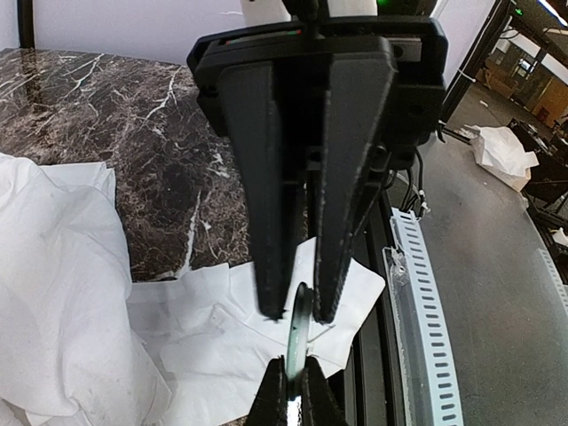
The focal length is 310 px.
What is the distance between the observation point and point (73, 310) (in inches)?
5.37

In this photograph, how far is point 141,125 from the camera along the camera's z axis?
360mm

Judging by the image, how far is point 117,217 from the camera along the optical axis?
0.720 ft

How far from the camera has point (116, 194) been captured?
279 mm

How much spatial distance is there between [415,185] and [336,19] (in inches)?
15.28

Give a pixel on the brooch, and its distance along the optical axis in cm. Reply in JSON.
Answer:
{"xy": [299, 330], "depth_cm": 9.0}

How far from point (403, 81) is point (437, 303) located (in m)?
0.277

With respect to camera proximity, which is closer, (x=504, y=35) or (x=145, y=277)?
(x=145, y=277)

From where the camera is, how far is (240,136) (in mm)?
91

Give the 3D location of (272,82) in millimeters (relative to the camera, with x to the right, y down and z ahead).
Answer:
(-2, -41, 91)

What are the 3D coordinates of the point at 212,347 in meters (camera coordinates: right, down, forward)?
(-0.044, 0.090, 0.186)

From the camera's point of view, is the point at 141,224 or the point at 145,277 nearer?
the point at 145,277

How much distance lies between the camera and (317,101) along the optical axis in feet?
0.346

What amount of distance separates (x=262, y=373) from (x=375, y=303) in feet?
0.458

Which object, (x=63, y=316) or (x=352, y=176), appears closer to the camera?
(x=352, y=176)

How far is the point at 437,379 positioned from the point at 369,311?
10.0cm

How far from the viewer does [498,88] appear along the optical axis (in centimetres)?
431.1

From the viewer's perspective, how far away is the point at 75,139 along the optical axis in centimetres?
31.2
